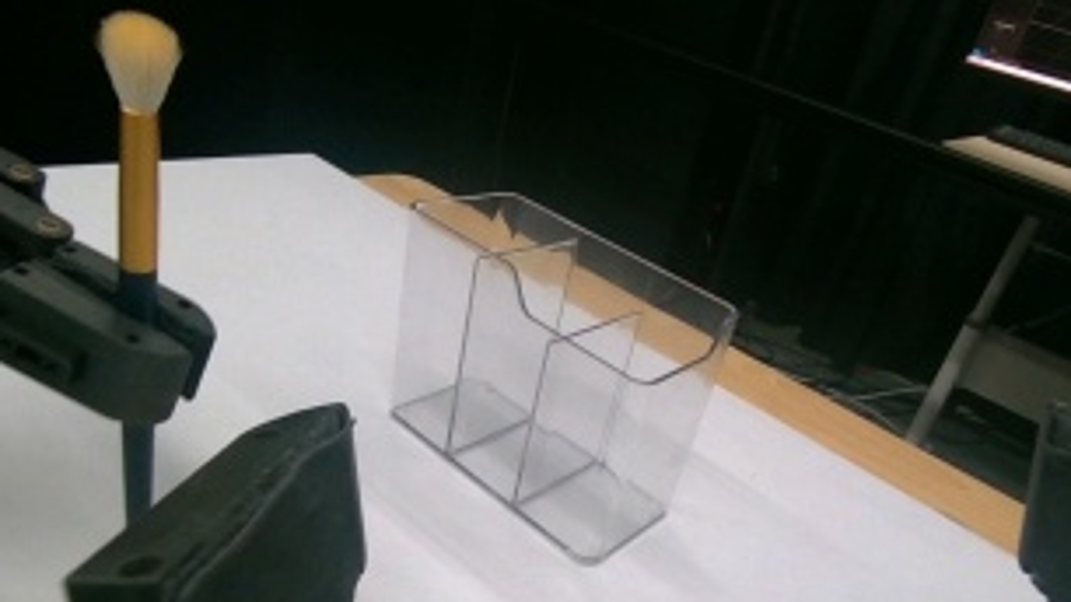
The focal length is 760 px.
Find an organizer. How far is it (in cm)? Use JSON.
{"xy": [565, 344], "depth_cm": 26.9}
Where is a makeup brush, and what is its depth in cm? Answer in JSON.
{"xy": [134, 40], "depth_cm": 13.7}
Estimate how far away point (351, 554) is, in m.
0.089
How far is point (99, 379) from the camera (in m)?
0.166
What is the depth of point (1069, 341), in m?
1.545
